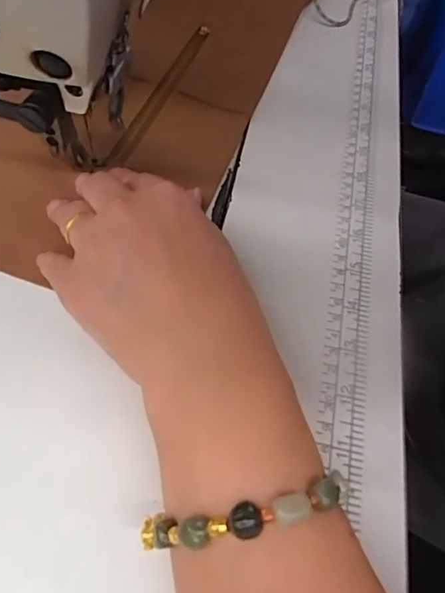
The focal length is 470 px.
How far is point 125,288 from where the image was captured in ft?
0.64

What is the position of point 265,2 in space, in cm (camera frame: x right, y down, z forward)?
(3.7, -25.5, 38.2)

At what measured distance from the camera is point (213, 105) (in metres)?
0.33

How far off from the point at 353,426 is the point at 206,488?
9.7 centimetres

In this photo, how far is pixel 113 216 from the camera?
0.673 feet

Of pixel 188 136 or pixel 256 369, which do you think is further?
pixel 188 136

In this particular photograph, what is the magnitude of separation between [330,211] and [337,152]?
0.06m

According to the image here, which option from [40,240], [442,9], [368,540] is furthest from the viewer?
[442,9]

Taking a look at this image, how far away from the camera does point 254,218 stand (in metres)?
0.29

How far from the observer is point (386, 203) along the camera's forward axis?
0.30 m

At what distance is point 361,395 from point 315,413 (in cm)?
2.7

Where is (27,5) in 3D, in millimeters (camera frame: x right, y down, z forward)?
(-71, -107, 162)

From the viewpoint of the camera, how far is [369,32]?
1.286 ft

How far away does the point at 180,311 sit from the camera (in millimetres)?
193

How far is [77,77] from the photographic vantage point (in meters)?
0.20

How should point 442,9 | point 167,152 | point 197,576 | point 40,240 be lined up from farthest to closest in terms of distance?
point 442,9 → point 167,152 → point 40,240 → point 197,576

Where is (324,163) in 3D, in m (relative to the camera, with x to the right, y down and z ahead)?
(0.071, -0.093, 0.316)

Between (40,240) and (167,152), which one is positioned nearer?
(40,240)

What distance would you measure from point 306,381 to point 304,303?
0.04 m

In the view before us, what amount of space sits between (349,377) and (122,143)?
20.3cm

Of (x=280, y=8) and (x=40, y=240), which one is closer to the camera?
(x=40, y=240)

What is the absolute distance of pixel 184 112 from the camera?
0.32 metres

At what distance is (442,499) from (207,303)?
28.6cm
